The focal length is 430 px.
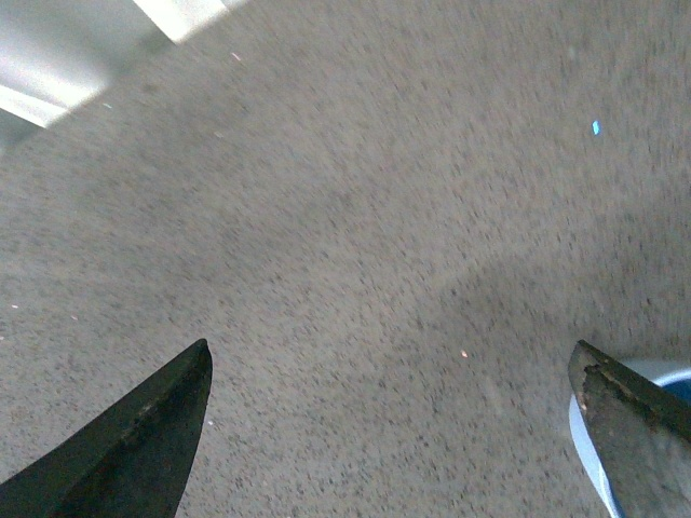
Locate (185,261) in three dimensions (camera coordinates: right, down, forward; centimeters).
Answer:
(-12.8, -0.3, 34.3)

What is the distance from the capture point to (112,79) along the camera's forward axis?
0.392 meters

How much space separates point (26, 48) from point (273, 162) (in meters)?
0.207

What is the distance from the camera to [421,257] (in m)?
0.294

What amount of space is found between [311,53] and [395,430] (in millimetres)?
289

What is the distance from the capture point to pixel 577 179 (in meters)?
0.275

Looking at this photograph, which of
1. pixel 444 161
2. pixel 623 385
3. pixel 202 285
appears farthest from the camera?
pixel 202 285

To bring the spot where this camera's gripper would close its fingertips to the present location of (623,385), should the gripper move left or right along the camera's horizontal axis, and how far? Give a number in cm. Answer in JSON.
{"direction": "right", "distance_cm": 4.5}

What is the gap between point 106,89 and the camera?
39.3cm

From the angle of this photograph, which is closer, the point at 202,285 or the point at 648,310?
the point at 648,310

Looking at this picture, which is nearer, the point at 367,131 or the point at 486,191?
the point at 486,191

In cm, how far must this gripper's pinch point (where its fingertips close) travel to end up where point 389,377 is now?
19.5

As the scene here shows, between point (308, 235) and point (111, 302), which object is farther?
point (111, 302)

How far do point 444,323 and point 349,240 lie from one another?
8.8 cm

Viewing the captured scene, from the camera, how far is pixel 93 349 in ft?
1.165

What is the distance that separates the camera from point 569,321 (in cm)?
26.4

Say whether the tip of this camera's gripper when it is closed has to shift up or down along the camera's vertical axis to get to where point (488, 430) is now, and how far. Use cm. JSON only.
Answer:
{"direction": "down", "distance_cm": 8.2}

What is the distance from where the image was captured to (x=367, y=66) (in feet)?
1.066

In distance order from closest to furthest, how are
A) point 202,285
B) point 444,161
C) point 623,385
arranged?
point 623,385 → point 444,161 → point 202,285

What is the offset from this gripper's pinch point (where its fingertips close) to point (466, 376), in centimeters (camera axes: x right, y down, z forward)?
(6.9, 5.0, 17.4)

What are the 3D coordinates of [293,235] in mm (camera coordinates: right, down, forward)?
(-39, -22, 321)

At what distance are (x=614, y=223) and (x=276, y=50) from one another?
281 mm

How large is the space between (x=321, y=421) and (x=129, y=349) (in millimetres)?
170

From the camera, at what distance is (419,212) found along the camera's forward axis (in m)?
0.299

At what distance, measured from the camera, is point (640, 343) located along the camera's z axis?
25.3cm

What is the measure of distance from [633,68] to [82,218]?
43.9 centimetres

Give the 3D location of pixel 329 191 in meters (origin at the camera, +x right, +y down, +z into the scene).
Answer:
(-0.011, -0.055, 0.319)
